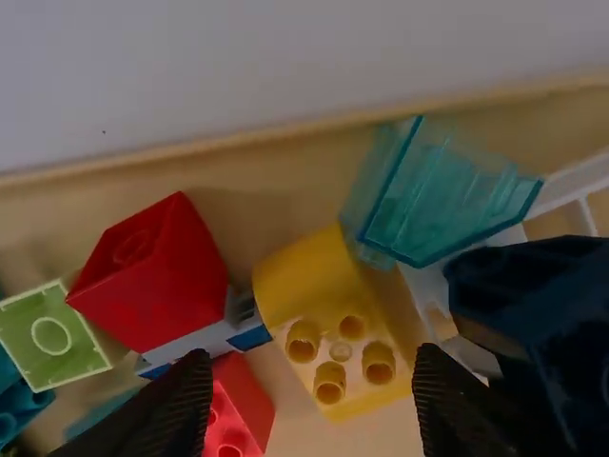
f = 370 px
1. I need to line up with the square block at (51, 334). How far sideways, in cm? Roughly is fine.
Left 8cm
2. I need to line up with the chunky block at (156, 281). How far sideways, in cm? Roughly is fine.
Left 4cm
3. Along the approach direction, how far must the gripper still advance to reach the curved block at (304, 276), in cm? Roughly is fine.
Around 2cm
4. am I lined up on the curved block at (304, 276) to within 3cm
Yes
5. gripper pushed 0.9cm where it points... still short of the square block at (51, 334)?
Yes
6. End effector frame, image vertical: up or down toward the chunky block at (156, 281)?
Up
